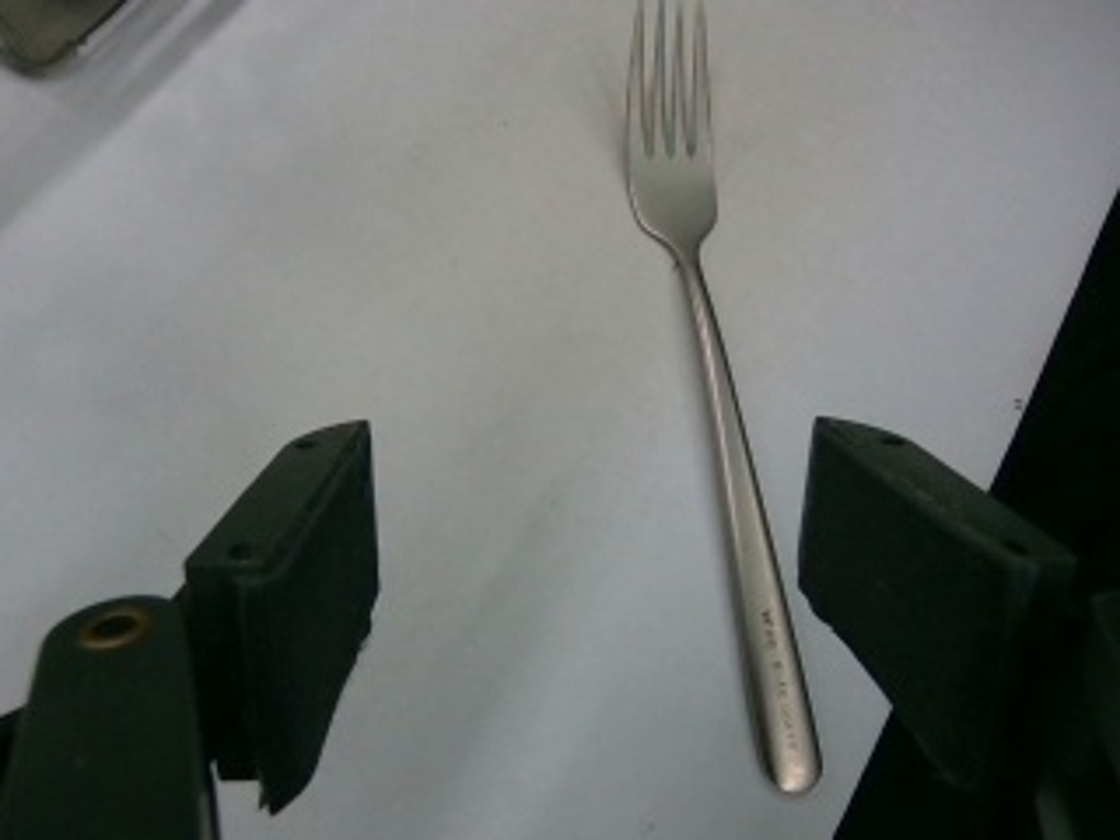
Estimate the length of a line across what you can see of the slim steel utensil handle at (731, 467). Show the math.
Physical size ≈ 12.8 cm
Opposite edges: (690, 258), (797, 794)
Size in the image = √((797 − 690)² + (794 − 258)²) = 547 px
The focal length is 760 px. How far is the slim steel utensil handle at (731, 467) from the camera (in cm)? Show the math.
Distance = focal length × physical size / size in the image = 760 × 12.8 / 547 = 17.8 cm
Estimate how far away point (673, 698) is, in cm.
16.6
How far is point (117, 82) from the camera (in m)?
0.199
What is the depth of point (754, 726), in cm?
16.6
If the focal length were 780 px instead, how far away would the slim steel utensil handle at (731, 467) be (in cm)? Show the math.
Distance = focal length × physical size / size in the image = 780 × 12.8 / 547 = 18.3 cm
